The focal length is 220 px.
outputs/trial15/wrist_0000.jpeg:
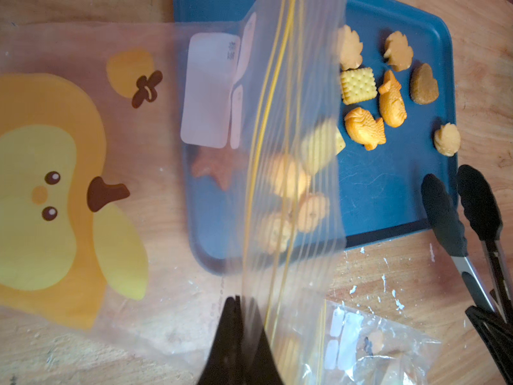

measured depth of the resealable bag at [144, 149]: 0.17 meters
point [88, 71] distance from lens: 0.15 meters
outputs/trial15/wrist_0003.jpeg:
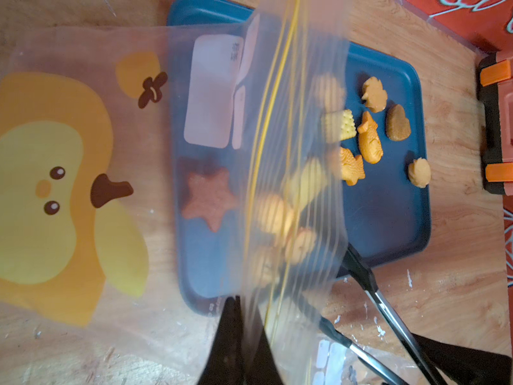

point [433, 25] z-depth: 0.44 meters
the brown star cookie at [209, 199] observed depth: 0.19 meters
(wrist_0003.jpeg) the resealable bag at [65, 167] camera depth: 0.15 meters
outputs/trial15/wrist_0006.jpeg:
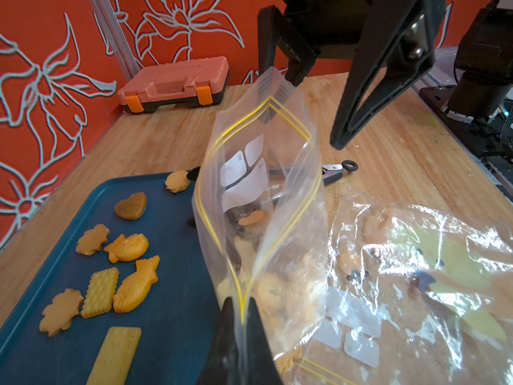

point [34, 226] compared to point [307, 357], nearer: point [307, 357]
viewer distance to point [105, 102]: 0.56 meters
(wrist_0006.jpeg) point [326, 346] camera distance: 0.21 meters
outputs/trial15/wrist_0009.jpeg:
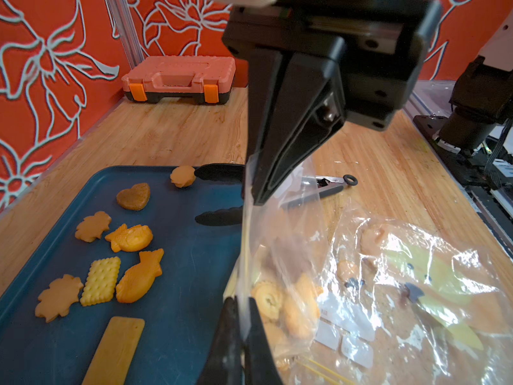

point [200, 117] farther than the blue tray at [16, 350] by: 0.30 meters
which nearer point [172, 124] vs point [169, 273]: point [169, 273]
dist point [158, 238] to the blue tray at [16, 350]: 0.16 meters
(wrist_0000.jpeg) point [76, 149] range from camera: 0.15 meters
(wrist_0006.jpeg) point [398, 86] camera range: 0.15 meters
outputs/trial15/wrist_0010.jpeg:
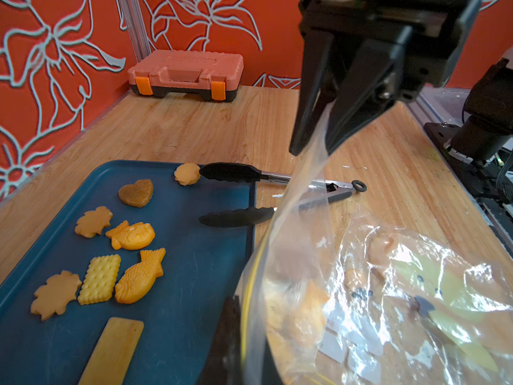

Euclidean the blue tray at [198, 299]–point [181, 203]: 0.13 meters
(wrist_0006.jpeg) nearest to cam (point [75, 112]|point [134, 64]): point [75, 112]
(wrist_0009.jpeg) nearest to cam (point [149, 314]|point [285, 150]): point [285, 150]
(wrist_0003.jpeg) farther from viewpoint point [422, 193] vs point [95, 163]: point [422, 193]
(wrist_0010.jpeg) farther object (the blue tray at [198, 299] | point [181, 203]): point [181, 203]
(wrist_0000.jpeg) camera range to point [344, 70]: 0.24 meters
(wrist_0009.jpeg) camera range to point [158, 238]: 0.29 meters
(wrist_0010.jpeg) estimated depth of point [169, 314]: 0.22 meters
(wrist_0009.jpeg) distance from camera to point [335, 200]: 0.34 meters
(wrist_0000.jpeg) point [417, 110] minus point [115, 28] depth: 0.15 meters
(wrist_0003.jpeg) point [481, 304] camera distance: 0.46 meters
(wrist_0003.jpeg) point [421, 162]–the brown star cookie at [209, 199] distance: 0.33 meters
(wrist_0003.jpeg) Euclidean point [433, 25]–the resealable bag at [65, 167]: 0.64 meters
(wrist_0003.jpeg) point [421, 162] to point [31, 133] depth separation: 0.20 meters
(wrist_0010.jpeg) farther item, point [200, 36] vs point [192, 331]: point [200, 36]
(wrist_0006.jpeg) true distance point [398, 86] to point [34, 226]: 0.52 meters
